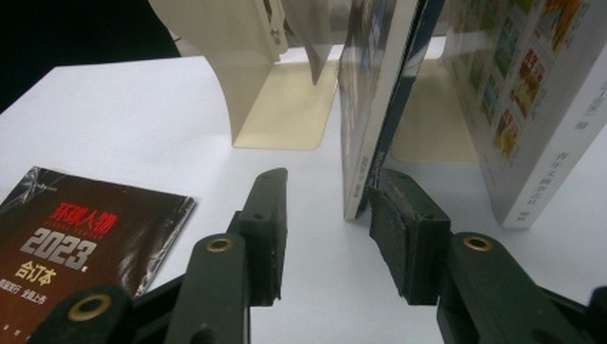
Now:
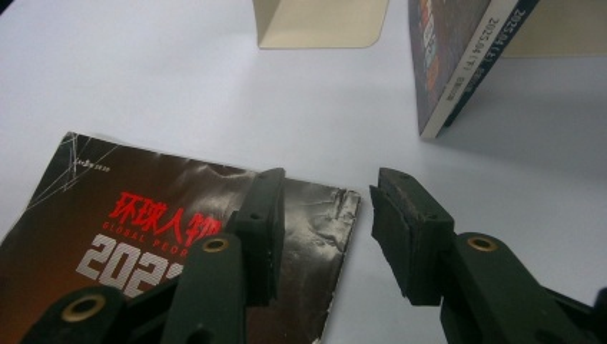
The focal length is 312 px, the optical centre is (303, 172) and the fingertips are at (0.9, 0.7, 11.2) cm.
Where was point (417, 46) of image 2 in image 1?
[344, 153]
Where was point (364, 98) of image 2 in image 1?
[307, 188]
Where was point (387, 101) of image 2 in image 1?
[322, 191]
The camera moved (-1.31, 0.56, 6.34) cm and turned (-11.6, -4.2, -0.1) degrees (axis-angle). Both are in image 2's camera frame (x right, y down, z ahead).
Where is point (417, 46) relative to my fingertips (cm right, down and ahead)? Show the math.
Match in image 1: (344, 153)
Lens distortion: small
Corrected for the turn = (344, 153) rotated by (11.6, 4.2, 0.1) degrees = (370, 87)
Parallax in x = 370 - 417 = -47 px
Pixels from centre = 370 - 303 = 67 px
Depth = (focal length * move right - pixels from centre * move ahead) / parallax = (312 * (-1.31) - 67 * 6.34) / (-47) = (-408.72 - 424.78) / (-47) = -833.5 / (-47) = 17.7 cm
Right of the camera = (x - centre x) * depth / focal length = (417 - 303) * 17.7 / 312 = 6.5 cm
Down from the camera = (y - centre y) * depth / focal length = (46 - 172) * 17.7 / 312 = -7.1 cm
From the fingertips = (right, down, depth) - fingertips = (6.5, -7.1, 17.7) - (0.9, 0.7, 11.2) = (5.6, -7.8, 6.5) cm
Is that point where the fingertips would close? no
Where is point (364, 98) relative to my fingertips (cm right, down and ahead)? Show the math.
Match in image 1: (307, 188)
Lens distortion: small
Corrected for the turn = (307, 188) rotated by (11.6, 4.2, 0.1) degrees = (330, 124)
Parallax in x = 330 - 364 = -34 px
Pixels from centre = 330 - 303 = 27 px
Depth = (focal length * move right - pixels from centre * move ahead) / parallax = (312 * (-1.31) - 27 * 6.34) / (-34) = (-408.72 - 171.18) / (-34) = -579.9 / (-34) = 17.1 cm
Right of the camera = (x - centre x) * depth / focal length = (364 - 303) * 17.1 / 312 = 3.3 cm
Down from the camera = (y - centre y) * depth / focal length = (98 - 172) * 17.1 / 312 = -4.1 cm
From the fingertips = (right, down, depth) - fingertips = (3.3, -4.1, 17.1) - (0.9, 0.7, 11.2) = (2.4, -4.8, 5.9) cm
Is that point where the fingertips would close? no
